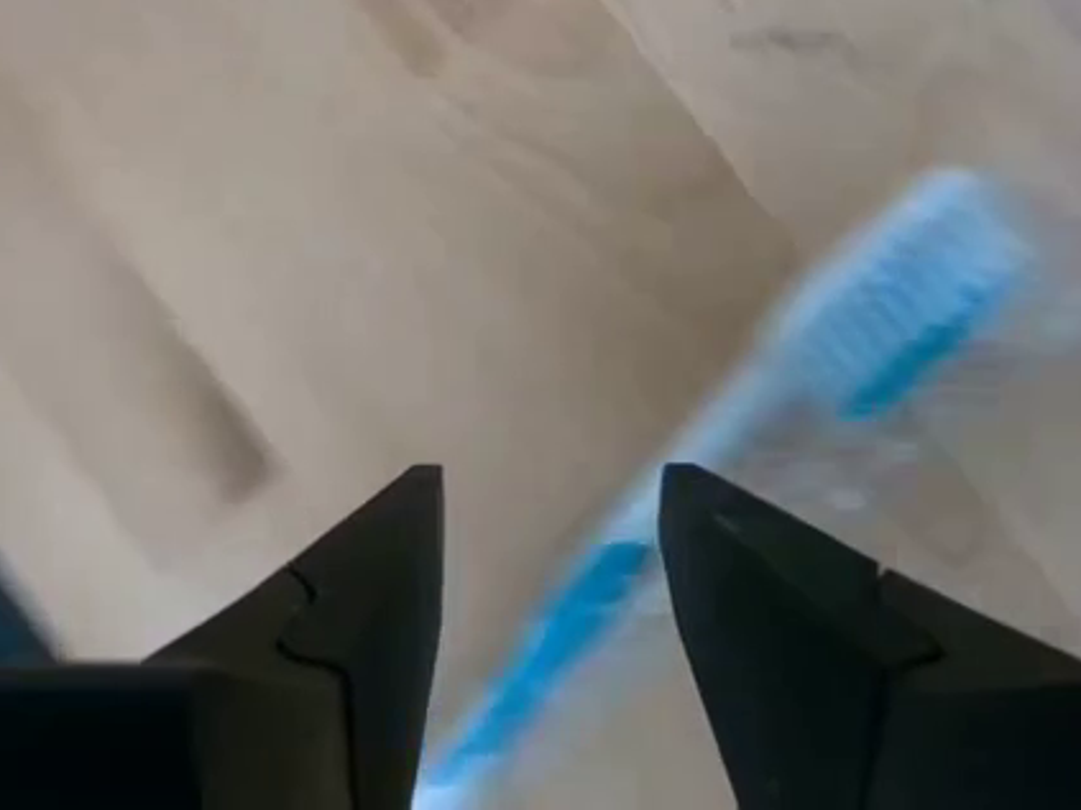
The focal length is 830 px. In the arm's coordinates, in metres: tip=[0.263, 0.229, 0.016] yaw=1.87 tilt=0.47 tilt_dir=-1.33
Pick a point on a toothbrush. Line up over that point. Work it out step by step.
Toothbrush: at (885, 313)
Where the gripper would land: (605, 429)
Gap right in the picture ≈ 0.036 m
Gap up in the picture ≈ 0.024 m
Picture right, in the arm's axes = (cos(yaw), sin(yaw)) = (cos(1.87), sin(1.87)) = (-0.295, 0.956)
Picture up, in the arm's axes = (-sin(yaw), cos(yaw)) = (-0.956, -0.295)
Move = gap right · picture right + gap up · picture up = 0.036 · (-0.295, 0.956) + 0.024 · (-0.956, -0.295) = (-0.034, 0.027) m
New position = tip + move = (0.263, 0.229) + (-0.034, 0.027) = (0.229, 0.256) m
Length of the move = √((-0.034)² + 0.027²) = 0.043 m
Lined up before the move (within 0.02 m)? 0.043 ≥ 0.02, so no
